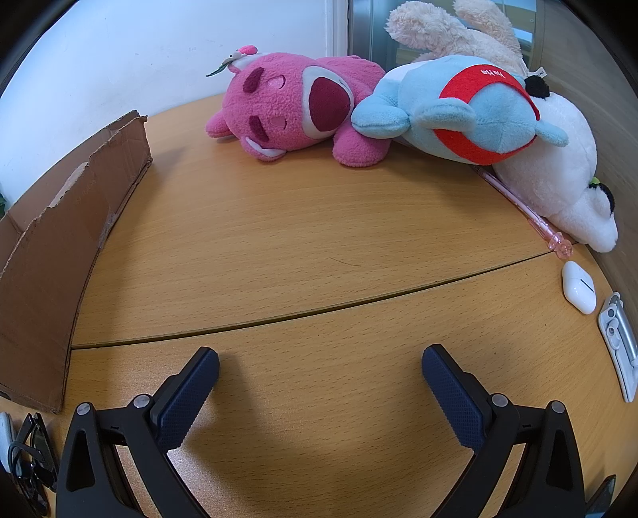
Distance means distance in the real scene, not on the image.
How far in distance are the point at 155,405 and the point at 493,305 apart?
0.192 meters

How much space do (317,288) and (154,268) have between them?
0.417 ft

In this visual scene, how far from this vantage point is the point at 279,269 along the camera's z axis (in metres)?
0.155

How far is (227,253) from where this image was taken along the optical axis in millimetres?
164

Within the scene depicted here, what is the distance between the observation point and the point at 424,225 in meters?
0.180

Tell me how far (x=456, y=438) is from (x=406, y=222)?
0.156m

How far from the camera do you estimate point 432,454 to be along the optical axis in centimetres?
8.8

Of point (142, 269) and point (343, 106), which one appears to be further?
point (343, 106)

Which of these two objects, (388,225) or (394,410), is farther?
(388,225)

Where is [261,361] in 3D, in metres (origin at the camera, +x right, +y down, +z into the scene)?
(-0.030, 0.044, 0.121)

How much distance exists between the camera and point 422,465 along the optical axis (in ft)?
0.279

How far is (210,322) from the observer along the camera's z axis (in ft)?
0.438

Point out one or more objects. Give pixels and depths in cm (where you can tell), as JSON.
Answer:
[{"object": "translucent pink pen", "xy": [526, 211]}, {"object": "fuzzy pink plush toy", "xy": [295, 108], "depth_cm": 19.5}, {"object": "glossy white earbud case", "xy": [579, 287]}]

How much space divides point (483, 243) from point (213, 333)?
21.1 centimetres

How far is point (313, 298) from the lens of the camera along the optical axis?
0.143 meters

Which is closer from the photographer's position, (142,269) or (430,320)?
(430,320)

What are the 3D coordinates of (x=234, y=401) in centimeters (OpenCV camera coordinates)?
(-4.3, 6.4, 10.7)

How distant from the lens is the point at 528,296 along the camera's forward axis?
138mm
